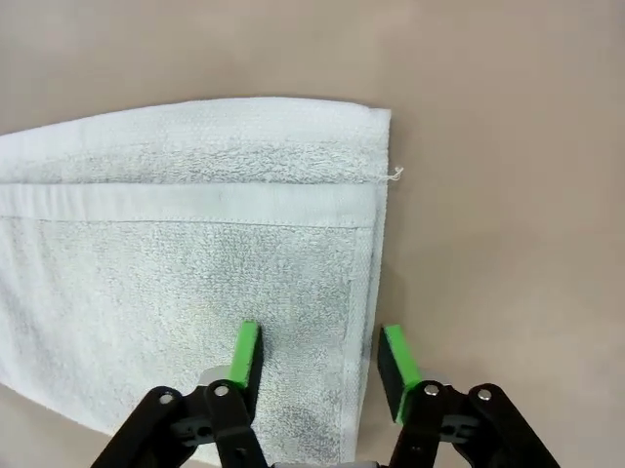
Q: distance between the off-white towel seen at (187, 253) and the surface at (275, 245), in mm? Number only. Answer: 42
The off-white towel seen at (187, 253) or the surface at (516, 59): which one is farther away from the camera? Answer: off-white towel seen at (187, 253)
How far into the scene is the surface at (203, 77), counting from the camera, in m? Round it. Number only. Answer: 0.13
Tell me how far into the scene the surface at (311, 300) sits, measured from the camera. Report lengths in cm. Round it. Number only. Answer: 15
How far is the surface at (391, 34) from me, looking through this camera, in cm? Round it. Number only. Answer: 12
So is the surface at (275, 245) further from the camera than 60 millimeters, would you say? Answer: Yes
